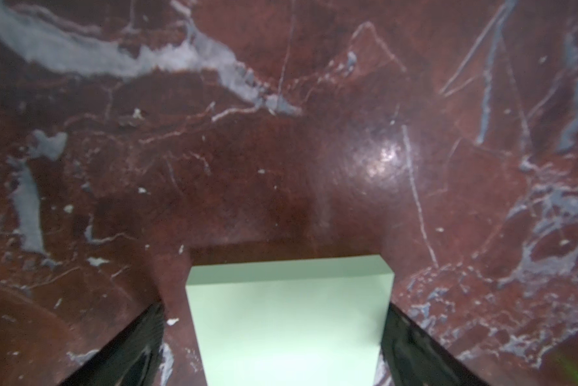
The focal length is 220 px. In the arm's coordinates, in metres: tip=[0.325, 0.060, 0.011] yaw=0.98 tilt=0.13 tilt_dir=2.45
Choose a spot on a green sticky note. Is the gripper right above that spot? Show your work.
Green sticky note: pixel (289, 321)
Where the gripper would land: (271, 312)
Gap right in the image ≈ 0.007 m
Gap up in the image ≈ 0.004 m
Image right, in the arm's axes = (cos(yaw), sin(yaw)) = (cos(0.98), sin(0.98)) = (0.557, 0.830)
Image up, in the arm's axes = (-sin(yaw), cos(yaw)) = (-0.830, 0.557)
Move = gap right × image right + gap up × image up = 0.007 × (0.557, 0.830) + 0.004 × (-0.830, 0.557) = (0.001, 0.008) m
New position = tip + move = (0.325, 0.060) + (0.001, 0.008) = (0.326, 0.068) m
Distance to move = √(0.001² + 0.008²) = 0.008 m
Lined up (within 0.02 m)? 0.008 < 0.02, so yes
